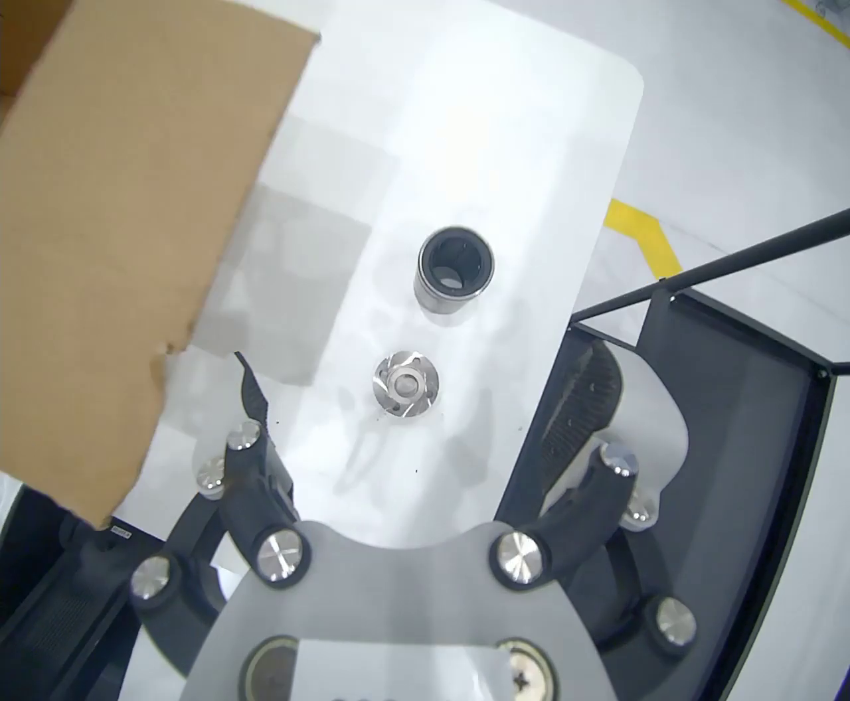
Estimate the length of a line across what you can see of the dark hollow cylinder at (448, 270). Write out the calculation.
True size: about 5.0 cm
Opposite edges: (417, 266), (491, 276)
Apparent size = sqrt((491 - 417)^2 + (276 - 266)^2) = 75 px
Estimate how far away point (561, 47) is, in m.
0.293
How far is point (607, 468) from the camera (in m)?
0.068
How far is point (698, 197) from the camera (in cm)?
97.2
